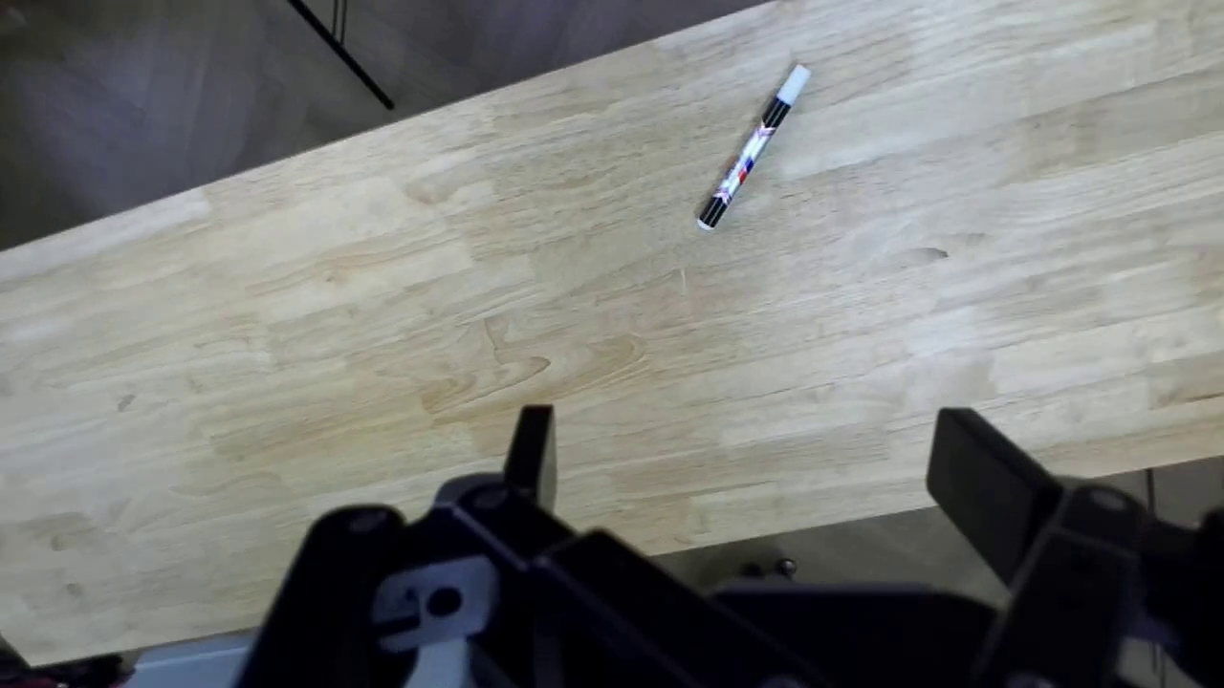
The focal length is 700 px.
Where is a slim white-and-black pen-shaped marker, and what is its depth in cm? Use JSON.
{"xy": [711, 213], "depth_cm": 59.3}
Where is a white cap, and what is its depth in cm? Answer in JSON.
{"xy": [800, 73], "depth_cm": 54.2}
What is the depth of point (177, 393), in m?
0.745
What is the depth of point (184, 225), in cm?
65.8
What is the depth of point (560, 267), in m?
0.645
